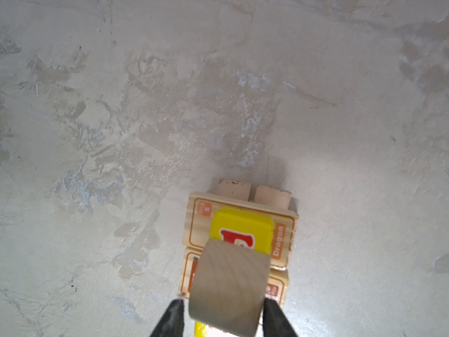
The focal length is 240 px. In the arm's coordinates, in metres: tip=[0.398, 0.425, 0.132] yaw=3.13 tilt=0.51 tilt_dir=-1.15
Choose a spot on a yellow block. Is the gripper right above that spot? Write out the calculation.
Yellow block: at (242, 226)
Going straight down, the gripper lands at: (221, 316)
Gap right in the image ≈ 0.007 m
Gap up in the image ≈ 0.031 m
Image right, in the arm's axes = (cos(yaw), sin(yaw)) = (cos(3.13), sin(3.13)) = (-1.000, 0.012)
Image up, in the arm's axes = (-sin(yaw), cos(yaw)) = (-0.012, -1.000)
Move = gap right · image right + gap up · image up = 0.007 · (-1.000, 0.012) + 0.031 · (-0.012, -1.000) = (-0.007, -0.031) m
Goal = tip + move = (0.398, 0.425) + (-0.007, -0.031) = (0.391, 0.394) m
Length of the move = √((-0.007)² + (-0.031)²) = 0.032 m
Lined up (within 0.02 m)? 0.032 ≥ 0.02, so no
